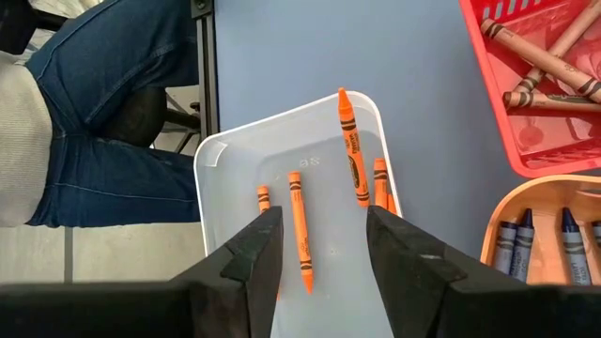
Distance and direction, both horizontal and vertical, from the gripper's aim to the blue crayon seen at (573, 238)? Right 0.14 m, down 0.04 m.
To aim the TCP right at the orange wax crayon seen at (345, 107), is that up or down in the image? Up.
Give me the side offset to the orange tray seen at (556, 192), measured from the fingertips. Right 0.12 m.
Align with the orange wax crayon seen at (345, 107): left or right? Right.
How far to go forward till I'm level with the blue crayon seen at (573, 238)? 0.05 m.
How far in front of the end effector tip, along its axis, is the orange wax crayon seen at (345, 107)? 0.07 m.
